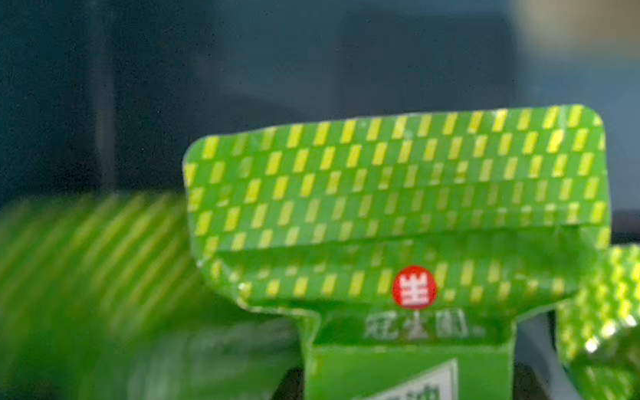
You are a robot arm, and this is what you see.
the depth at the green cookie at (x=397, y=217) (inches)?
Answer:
roughly 3.5 in
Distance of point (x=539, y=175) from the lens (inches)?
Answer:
roughly 3.4 in
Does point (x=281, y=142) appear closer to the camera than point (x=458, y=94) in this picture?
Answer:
yes
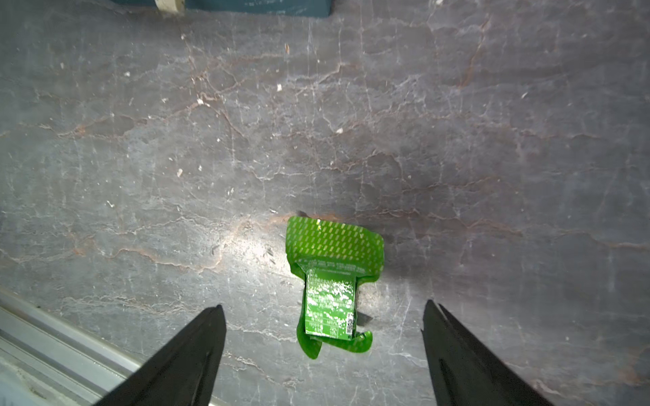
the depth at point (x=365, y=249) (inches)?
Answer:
roughly 5.4 in
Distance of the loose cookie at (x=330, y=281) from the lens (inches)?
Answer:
roughly 5.6 in
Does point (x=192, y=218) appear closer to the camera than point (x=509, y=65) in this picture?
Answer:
no
